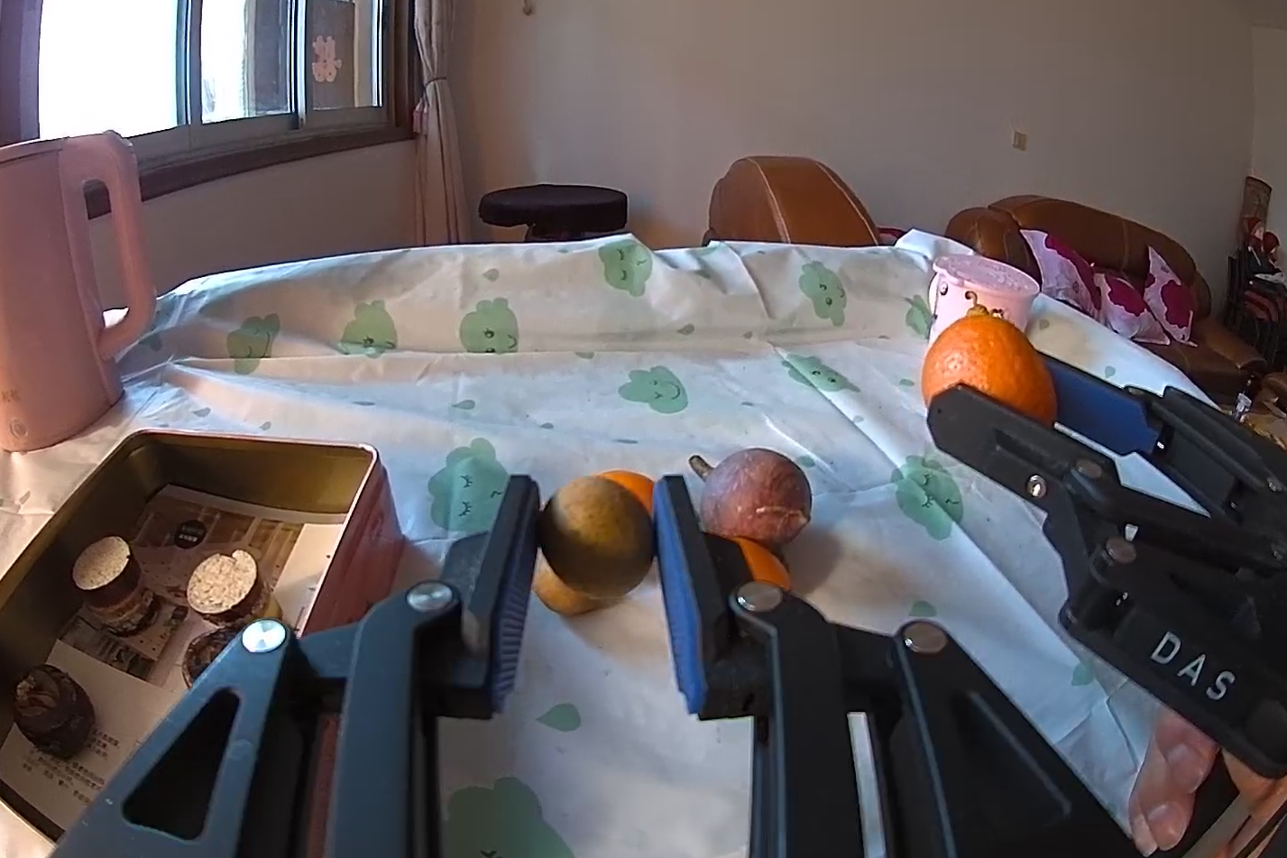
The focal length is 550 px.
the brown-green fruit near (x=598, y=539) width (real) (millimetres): 26
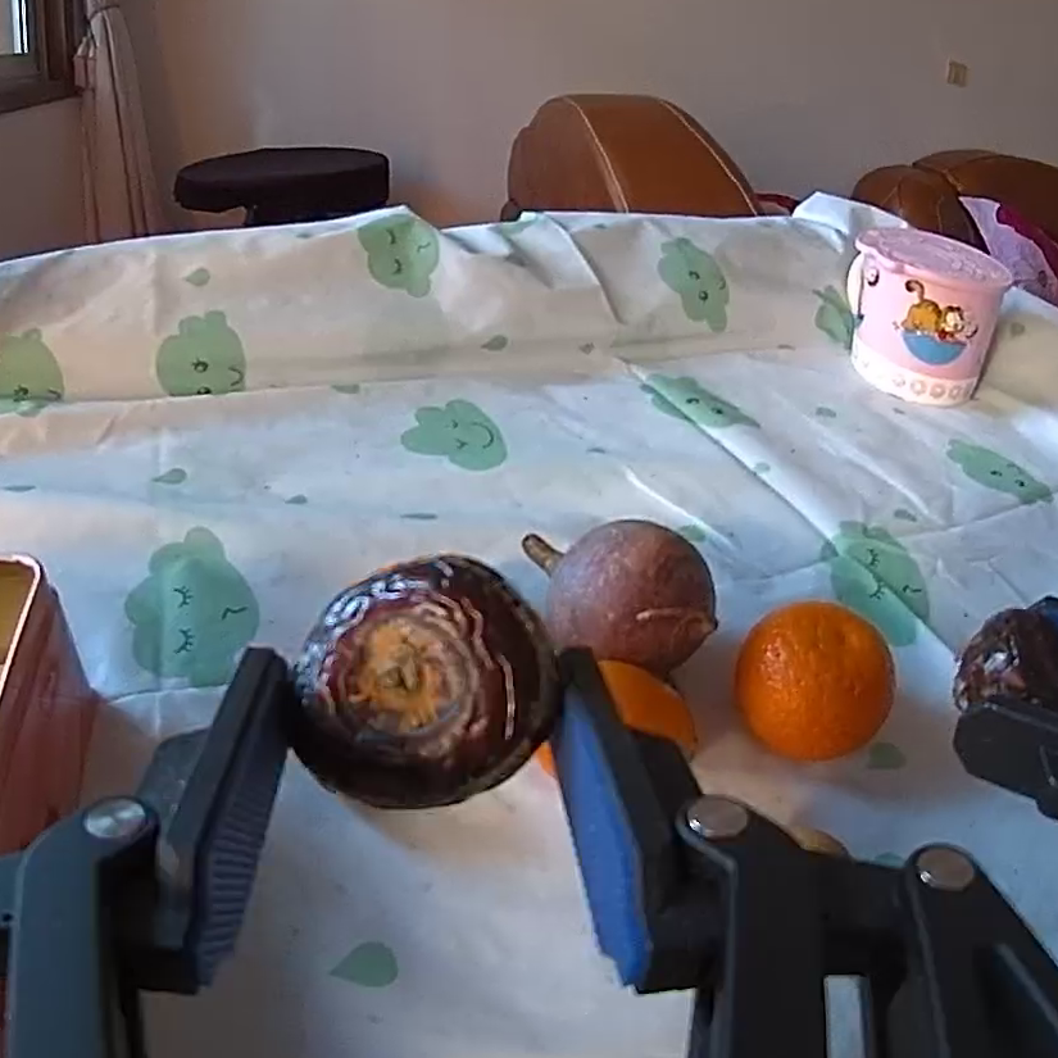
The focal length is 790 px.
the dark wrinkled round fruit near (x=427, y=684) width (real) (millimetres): 40
